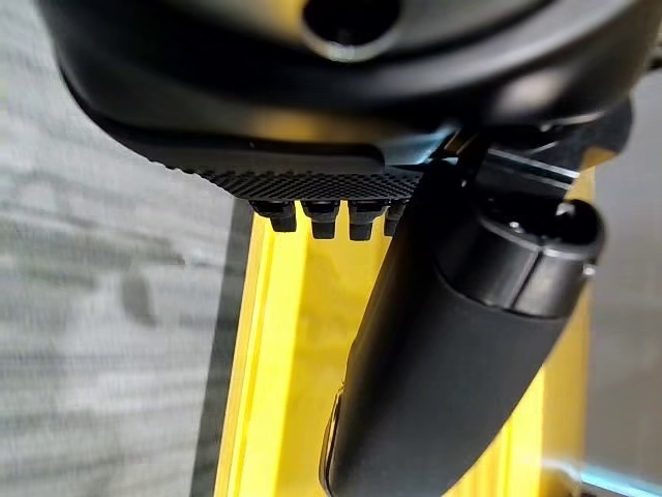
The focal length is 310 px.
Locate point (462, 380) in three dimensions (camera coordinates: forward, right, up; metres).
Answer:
(0.073, 0.027, -0.028)

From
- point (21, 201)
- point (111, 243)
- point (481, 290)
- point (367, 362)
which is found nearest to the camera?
point (481, 290)

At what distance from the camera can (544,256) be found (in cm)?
5.6

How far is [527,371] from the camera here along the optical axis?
0.070 metres

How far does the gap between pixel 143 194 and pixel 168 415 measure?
419mm

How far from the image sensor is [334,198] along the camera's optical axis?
0.329 ft

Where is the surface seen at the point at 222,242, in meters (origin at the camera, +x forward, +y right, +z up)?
(0.674, -0.264, 0.038)

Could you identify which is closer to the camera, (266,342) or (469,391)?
(469,391)

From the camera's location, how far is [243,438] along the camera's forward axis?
0.507 meters

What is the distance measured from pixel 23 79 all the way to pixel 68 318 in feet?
1.203

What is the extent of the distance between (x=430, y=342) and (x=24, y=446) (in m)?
0.686

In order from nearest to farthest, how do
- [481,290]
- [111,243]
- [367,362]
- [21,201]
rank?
[481,290] → [367,362] → [21,201] → [111,243]

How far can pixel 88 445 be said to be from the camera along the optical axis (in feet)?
1.695

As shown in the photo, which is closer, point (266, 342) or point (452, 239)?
point (452, 239)

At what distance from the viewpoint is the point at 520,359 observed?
6.9 cm

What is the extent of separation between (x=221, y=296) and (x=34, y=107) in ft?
1.392

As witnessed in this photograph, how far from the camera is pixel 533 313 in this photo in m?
0.062

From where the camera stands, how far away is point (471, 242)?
2.36 inches

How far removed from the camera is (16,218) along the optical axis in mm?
456

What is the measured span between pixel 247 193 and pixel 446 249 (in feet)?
0.212

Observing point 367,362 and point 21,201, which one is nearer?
point 367,362

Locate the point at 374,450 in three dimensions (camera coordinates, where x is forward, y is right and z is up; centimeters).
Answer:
(8.6, 0.8, -5.2)
